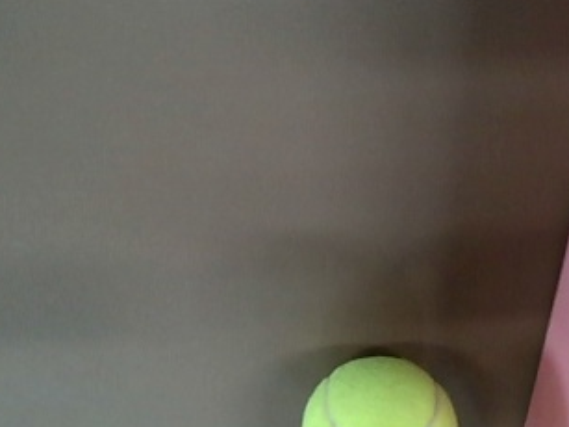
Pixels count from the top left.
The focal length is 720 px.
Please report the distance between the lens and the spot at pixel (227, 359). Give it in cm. 30.6cm
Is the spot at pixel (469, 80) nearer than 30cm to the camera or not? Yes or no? yes
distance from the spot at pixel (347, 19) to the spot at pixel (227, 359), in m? 0.149m
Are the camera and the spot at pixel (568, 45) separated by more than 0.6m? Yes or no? no
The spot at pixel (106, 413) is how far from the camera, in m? 0.321m
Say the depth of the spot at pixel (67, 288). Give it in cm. 28.7cm
